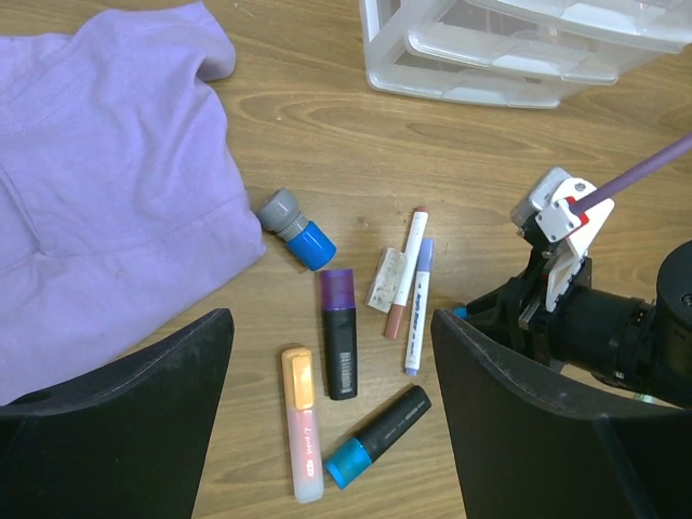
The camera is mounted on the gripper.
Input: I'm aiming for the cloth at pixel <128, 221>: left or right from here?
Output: Left
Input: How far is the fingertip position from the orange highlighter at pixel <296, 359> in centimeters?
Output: About 18.3 centimetres
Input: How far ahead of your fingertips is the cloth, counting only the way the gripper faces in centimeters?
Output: About 11.0 centimetres
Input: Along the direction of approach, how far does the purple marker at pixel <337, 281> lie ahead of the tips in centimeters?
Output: About 12.6 centimetres
